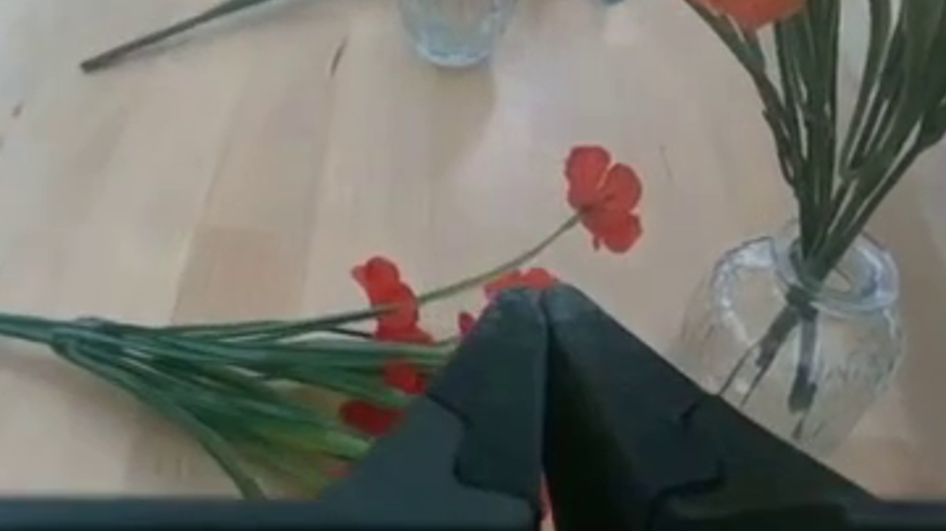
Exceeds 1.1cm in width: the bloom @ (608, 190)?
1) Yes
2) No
1)

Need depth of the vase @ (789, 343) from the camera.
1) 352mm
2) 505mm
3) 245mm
3)

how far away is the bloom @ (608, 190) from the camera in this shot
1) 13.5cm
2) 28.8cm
2)

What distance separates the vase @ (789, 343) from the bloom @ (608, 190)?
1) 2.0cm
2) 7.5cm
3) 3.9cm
2)

